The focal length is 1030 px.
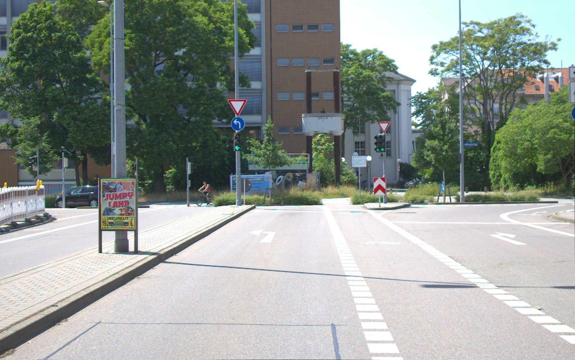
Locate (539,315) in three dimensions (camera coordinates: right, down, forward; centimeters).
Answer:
(283, 153, 1140)

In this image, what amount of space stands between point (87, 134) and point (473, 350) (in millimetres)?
72464

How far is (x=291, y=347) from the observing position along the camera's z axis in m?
9.15

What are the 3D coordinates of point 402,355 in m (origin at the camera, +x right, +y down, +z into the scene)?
(1.00, 1.53, 8.82)

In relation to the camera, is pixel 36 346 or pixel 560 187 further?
pixel 560 187

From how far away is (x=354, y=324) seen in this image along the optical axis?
10566 mm

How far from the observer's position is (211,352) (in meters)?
8.83

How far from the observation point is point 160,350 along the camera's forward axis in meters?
8.89

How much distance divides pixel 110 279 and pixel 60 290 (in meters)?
1.31

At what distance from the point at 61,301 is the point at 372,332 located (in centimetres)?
347

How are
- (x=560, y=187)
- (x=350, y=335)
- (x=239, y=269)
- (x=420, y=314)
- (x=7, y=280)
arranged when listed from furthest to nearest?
(x=560, y=187) > (x=239, y=269) > (x=7, y=280) > (x=420, y=314) > (x=350, y=335)

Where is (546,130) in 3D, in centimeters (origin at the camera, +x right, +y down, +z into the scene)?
(1849, -323, 7264)

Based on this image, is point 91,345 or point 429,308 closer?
point 91,345

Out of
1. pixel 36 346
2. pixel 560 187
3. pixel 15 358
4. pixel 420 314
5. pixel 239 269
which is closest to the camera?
pixel 15 358

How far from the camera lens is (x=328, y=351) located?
8963 millimetres

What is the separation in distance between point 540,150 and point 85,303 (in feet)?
231

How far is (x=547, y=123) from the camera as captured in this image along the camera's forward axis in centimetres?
7239

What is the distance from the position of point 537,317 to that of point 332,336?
273 centimetres

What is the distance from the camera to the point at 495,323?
10771mm

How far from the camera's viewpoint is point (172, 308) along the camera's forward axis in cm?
1179

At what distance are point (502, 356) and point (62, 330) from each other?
4196mm

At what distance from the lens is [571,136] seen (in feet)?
232

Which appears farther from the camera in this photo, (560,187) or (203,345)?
(560,187)
